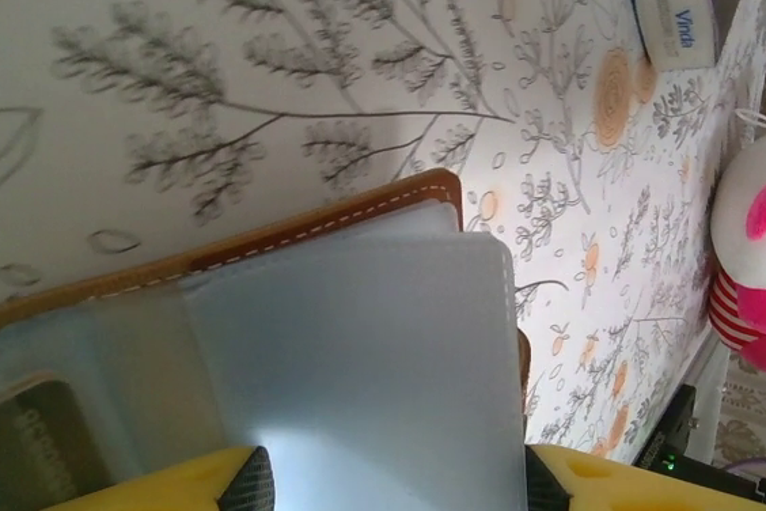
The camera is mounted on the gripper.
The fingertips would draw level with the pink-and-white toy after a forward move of 9.7 inches.
